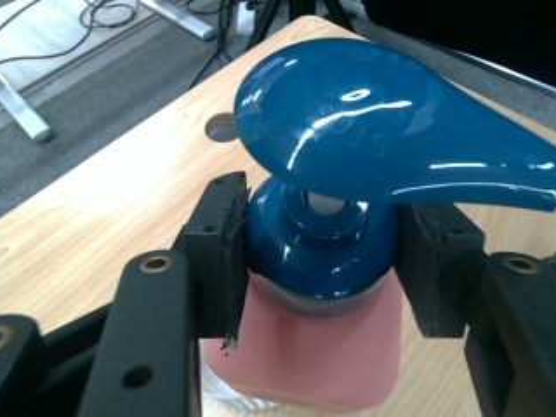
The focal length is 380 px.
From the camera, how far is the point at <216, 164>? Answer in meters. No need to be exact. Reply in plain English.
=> The camera is separated from the point at <216, 164> by 0.4 m.
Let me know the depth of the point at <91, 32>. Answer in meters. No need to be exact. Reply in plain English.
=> The depth at the point at <91, 32> is 1.7 m.
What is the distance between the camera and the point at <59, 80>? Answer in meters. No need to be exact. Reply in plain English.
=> From the lens, the point at <59, 80> is about 1.5 m away.
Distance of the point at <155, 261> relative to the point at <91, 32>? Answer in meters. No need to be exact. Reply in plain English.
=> The real-world distance between the point at <91, 32> and the point at <155, 261> is approximately 1.9 m.
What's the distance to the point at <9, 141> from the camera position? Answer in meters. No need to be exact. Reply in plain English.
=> Relative to the camera, the point at <9, 141> sits at a depth of 1.4 m.
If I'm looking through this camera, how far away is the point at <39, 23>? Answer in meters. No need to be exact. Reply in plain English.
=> The point at <39, 23> appears at a camera distance of 1.7 m.
